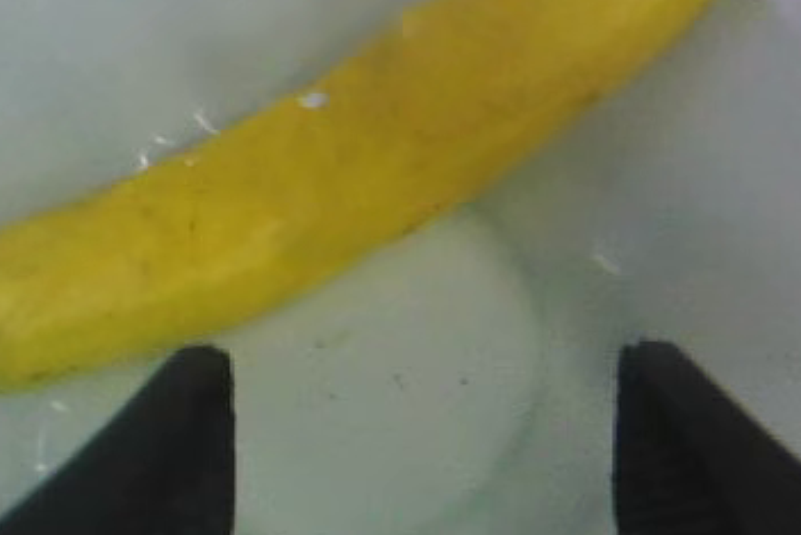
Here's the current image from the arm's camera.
Would moving the gripper 58 mm in its pointing direction leave it still before the banana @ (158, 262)? Write 1 for yes and 0 for no. -> 1
How should I move, left or right, to get my gripper in line with the banana? -> Confirmed: left.
